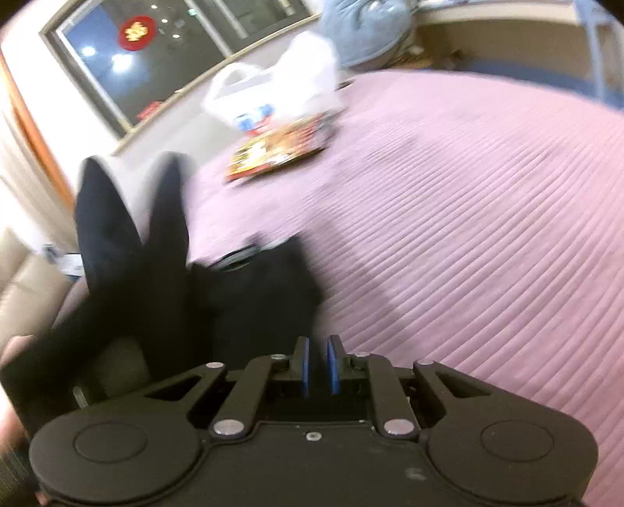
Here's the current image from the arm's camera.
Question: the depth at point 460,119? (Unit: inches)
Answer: It's 17.2 in away.

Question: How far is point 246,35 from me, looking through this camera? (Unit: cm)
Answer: Around 135.7 cm.

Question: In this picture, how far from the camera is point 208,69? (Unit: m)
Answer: Its depth is about 1.413 m.

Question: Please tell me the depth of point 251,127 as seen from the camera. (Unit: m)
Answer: Close to 0.786 m.

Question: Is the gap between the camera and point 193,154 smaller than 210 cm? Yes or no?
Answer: Yes.

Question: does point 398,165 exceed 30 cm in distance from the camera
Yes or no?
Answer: Yes.

